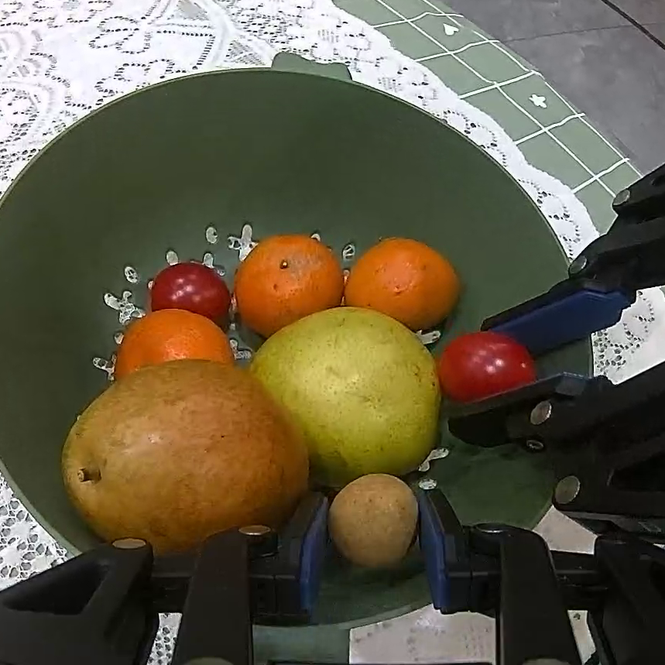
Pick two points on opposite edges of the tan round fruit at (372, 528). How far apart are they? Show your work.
Actual size ≈ 2.4 cm
Edge pixels: (372, 474), (372, 567)
Size in the image = 567 - 474 = 93 px
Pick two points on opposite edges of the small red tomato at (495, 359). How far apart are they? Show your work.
Actual size ≈ 3.0 cm
Edge pixels: (439, 376), (527, 350)
Size in the image = √((527 - 439)² + (376 - 350)²) = 92 px
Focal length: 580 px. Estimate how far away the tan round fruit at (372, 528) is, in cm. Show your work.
Distance from the camera = focal length · actual size / size in the image = 580 · 2.4 / 93 = 15.0 cm
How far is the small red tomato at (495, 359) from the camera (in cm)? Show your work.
Distance from the camera = focal length · actual size / size in the image = 580 · 3.0 / 92 = 18.9 cm
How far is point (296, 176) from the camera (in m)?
0.241
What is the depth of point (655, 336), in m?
0.312
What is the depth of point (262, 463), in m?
0.141
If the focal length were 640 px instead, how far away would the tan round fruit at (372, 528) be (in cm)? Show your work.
Distance from the camera = focal length · actual size / size in the image = 640 · 2.4 / 93 = 16.5 cm
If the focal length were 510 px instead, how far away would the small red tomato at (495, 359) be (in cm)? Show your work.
Distance from the camera = focal length · actual size / size in the image = 510 · 3.0 / 92 = 16.6 cm
